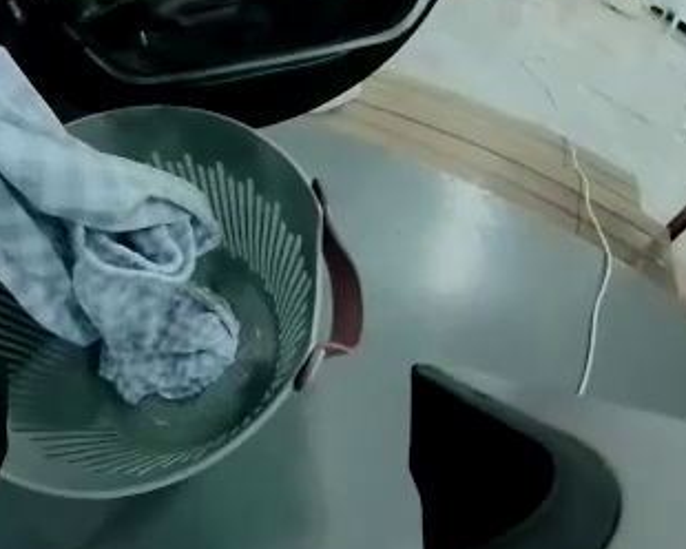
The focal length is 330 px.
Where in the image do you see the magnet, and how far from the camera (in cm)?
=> I don't see any magnet in this image.
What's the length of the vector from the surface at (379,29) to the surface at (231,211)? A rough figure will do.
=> 25 cm
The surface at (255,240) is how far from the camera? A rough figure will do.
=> 39 cm
